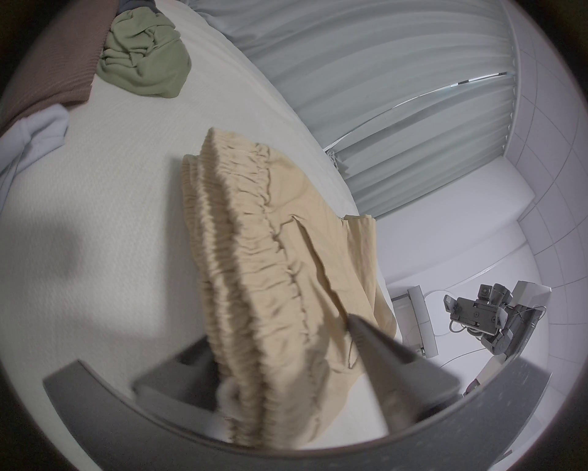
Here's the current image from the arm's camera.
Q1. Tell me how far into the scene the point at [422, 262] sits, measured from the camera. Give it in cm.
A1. 164.6 cm

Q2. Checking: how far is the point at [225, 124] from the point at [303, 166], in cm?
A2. 20.5 cm

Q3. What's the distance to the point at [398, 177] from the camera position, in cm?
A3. 146.9 cm

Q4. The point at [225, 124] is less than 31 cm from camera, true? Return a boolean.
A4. True

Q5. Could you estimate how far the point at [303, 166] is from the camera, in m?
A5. 0.318 m

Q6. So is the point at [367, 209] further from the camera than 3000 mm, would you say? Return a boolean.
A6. False

